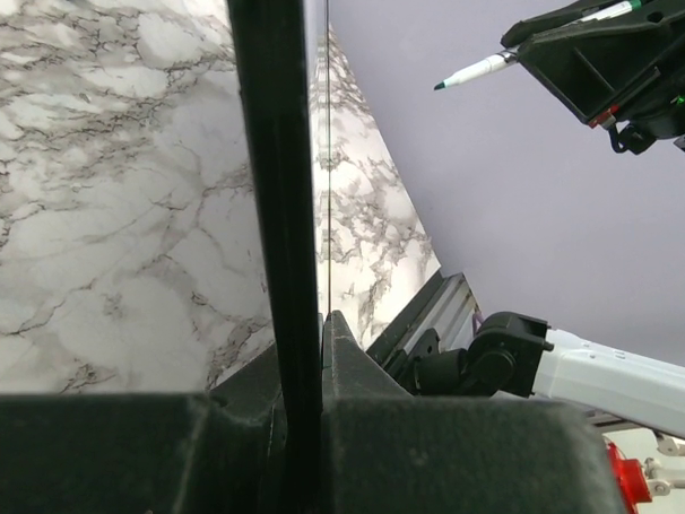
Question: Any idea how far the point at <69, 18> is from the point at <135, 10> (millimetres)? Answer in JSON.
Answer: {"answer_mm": 67}

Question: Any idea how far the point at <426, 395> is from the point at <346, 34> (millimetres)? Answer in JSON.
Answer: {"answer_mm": 590}

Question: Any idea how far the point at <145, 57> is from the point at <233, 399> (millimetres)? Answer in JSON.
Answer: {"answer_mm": 352}

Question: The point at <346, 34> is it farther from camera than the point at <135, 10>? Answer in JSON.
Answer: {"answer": true}

